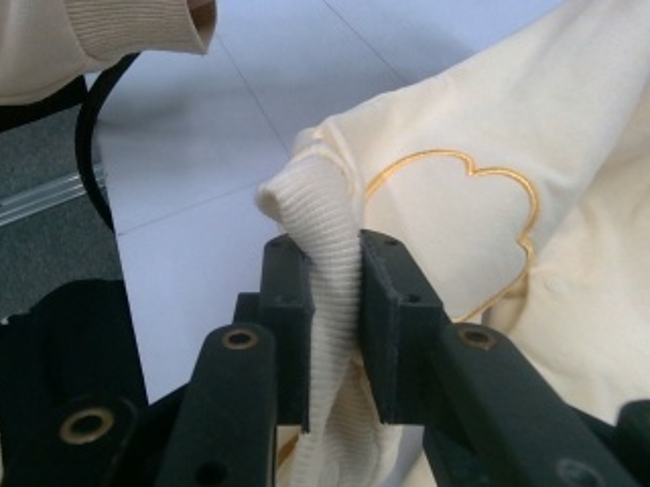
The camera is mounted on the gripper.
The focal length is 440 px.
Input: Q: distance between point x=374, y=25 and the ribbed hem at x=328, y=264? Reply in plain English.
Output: Roughly 293 millimetres in a straight line.
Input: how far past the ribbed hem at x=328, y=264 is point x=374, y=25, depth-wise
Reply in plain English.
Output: Around 236 millimetres deeper.
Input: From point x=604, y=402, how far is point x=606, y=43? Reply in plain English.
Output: It's about 140 millimetres.
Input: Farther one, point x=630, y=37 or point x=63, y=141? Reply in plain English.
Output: Point x=63, y=141, I'd say.
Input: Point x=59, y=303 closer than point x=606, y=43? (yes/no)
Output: No.
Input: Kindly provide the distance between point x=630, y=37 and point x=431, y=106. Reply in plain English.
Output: Roughly 85 millimetres in a straight line.
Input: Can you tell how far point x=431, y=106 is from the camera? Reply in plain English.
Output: 182 millimetres, roughly.
